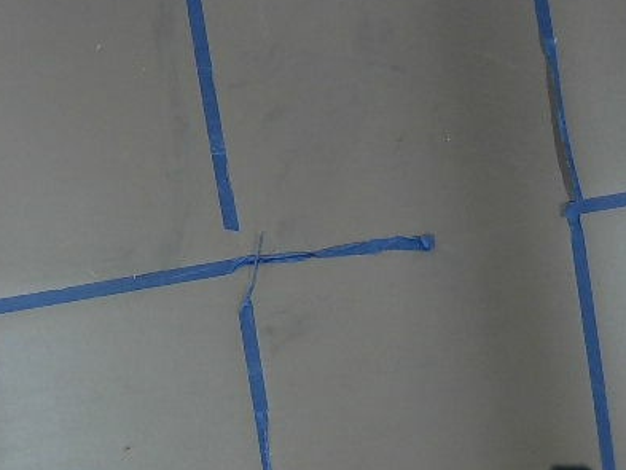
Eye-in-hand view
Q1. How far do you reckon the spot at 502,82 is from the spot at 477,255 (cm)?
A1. 12.2 cm

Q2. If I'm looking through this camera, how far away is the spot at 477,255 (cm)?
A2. 52.5 cm

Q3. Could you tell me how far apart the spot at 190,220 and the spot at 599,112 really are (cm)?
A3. 29.6 cm

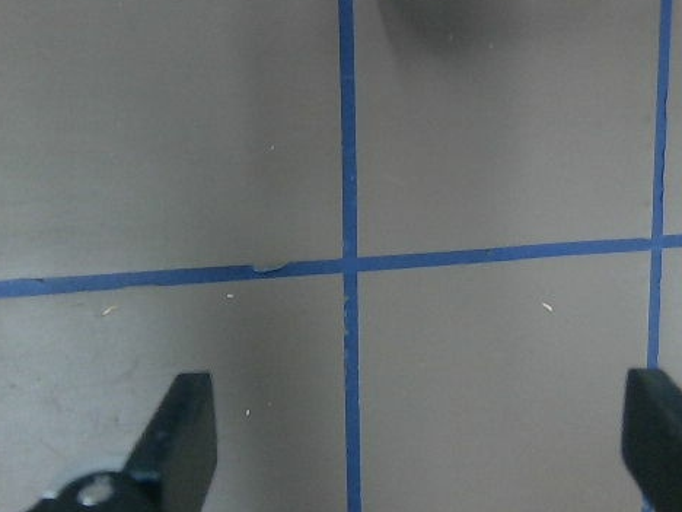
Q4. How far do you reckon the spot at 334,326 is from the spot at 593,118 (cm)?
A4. 23.7 cm

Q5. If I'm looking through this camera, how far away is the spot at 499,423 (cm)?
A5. 50.1 cm

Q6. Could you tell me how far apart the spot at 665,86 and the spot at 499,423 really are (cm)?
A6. 27.7 cm

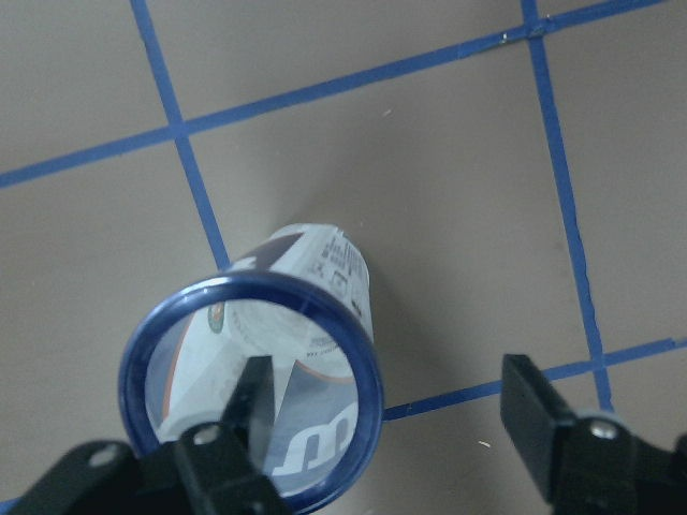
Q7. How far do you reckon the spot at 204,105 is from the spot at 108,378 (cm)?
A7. 21.2 cm

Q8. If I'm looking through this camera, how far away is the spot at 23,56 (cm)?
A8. 33.4 cm

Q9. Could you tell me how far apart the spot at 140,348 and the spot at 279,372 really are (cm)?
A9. 6.7 cm

